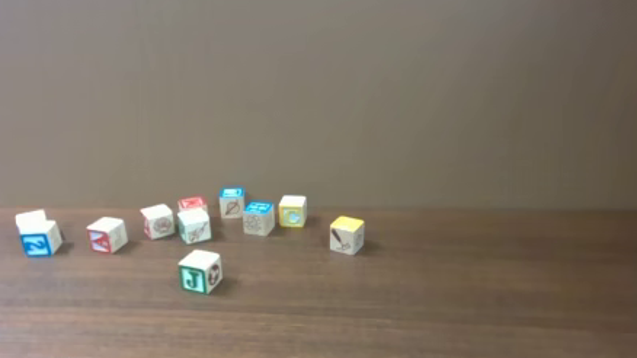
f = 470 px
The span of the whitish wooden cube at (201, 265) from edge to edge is 0.04 m.
